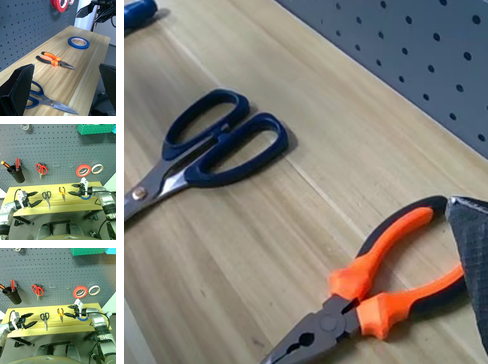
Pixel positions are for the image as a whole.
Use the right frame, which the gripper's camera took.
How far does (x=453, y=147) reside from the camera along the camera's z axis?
338 millimetres

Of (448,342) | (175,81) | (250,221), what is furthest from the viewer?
(175,81)

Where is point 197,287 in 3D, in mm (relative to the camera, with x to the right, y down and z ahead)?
(-63, 62, 286)

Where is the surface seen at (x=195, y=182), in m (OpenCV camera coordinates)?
(-0.074, 0.000, 0.327)

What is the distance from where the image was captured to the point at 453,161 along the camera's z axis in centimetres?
33.0

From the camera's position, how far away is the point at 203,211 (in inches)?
12.55

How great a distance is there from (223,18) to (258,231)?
233 millimetres

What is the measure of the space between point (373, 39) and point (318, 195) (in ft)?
0.411

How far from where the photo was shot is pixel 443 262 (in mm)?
285

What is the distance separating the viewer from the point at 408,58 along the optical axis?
1.132 ft

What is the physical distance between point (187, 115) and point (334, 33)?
5.31 inches

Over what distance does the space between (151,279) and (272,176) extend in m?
0.103

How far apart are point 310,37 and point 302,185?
154mm

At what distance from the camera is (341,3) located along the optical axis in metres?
0.378

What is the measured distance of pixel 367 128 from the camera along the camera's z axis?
35.2 centimetres

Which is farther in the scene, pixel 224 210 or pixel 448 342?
pixel 224 210

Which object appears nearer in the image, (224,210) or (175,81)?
(224,210)

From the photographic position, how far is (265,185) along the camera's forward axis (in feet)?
1.078

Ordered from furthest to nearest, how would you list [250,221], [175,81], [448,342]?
[175,81] → [250,221] → [448,342]

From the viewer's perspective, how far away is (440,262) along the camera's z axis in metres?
0.285

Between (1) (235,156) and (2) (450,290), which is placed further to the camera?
(1) (235,156)

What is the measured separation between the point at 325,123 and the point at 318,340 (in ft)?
0.530

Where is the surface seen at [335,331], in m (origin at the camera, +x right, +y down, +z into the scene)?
(0.014, 0.075, 0.253)
